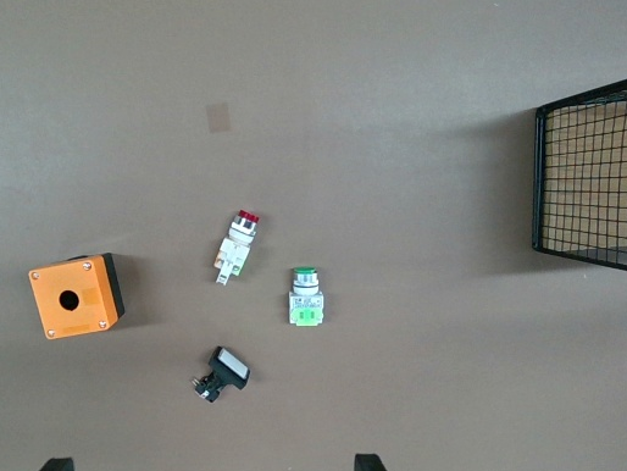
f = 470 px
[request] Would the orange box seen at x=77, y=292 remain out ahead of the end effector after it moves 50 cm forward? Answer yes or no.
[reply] No
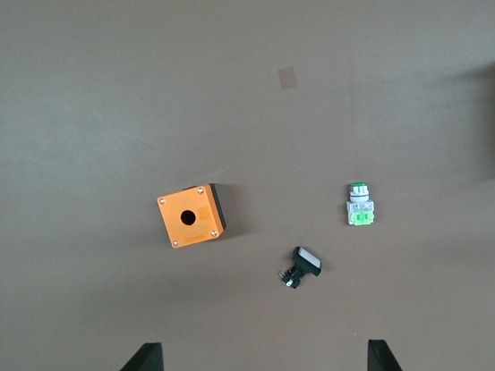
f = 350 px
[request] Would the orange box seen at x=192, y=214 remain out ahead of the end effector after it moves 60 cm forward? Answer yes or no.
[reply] No
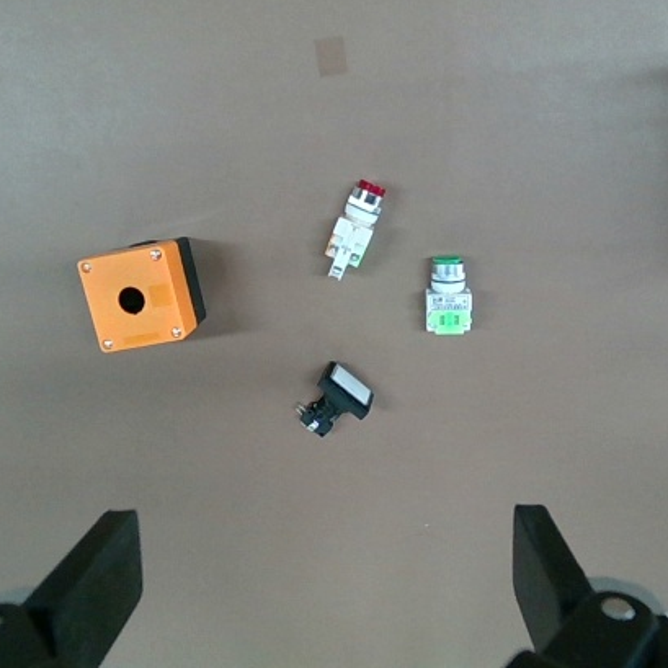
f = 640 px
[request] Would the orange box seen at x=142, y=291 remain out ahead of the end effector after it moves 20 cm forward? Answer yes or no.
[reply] Yes
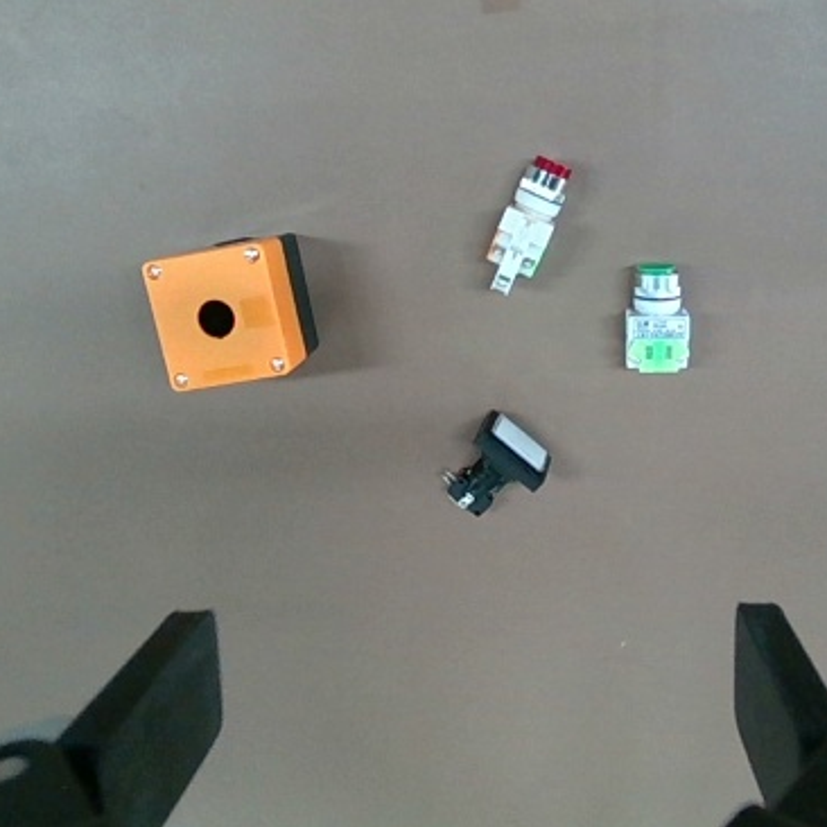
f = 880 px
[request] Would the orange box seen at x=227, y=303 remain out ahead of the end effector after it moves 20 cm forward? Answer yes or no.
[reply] Yes
